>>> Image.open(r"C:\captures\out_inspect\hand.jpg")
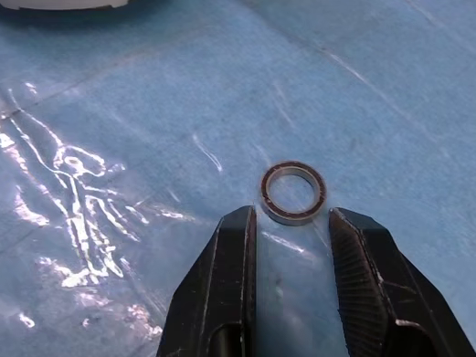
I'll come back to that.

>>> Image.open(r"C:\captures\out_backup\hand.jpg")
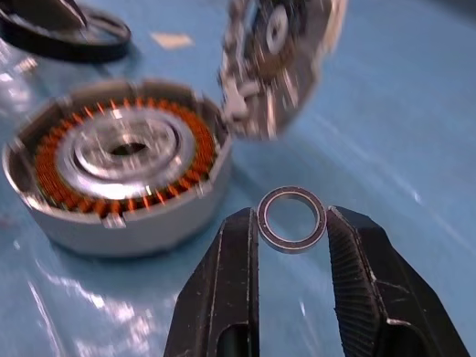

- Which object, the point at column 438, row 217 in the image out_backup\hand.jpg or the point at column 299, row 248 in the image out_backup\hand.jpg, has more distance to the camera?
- The point at column 438, row 217 in the image out_backup\hand.jpg.
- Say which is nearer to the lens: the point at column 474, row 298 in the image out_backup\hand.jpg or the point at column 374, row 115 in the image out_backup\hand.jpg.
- The point at column 474, row 298 in the image out_backup\hand.jpg.
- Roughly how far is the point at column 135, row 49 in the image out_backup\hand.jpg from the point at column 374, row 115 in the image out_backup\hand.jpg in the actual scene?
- 0.195 m.
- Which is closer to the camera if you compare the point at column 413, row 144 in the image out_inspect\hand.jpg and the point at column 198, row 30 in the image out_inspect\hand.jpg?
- The point at column 413, row 144 in the image out_inspect\hand.jpg.
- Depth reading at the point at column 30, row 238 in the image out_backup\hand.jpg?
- 0.171 m.
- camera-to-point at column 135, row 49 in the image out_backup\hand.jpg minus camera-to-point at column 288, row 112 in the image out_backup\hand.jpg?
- 0.172 m.
